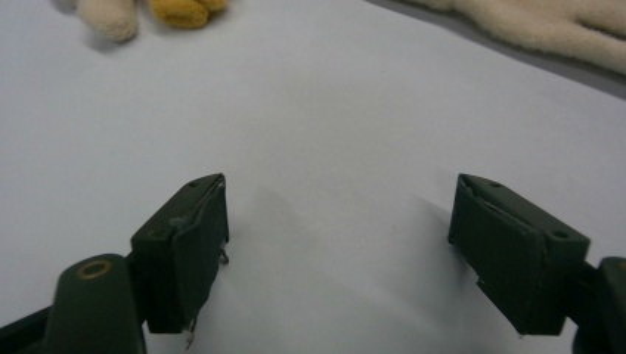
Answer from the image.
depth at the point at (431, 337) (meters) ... 0.095
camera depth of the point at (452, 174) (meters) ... 0.122
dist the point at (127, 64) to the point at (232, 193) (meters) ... 0.089
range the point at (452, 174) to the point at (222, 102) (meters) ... 0.099
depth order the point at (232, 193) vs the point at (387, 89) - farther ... point at (387, 89)
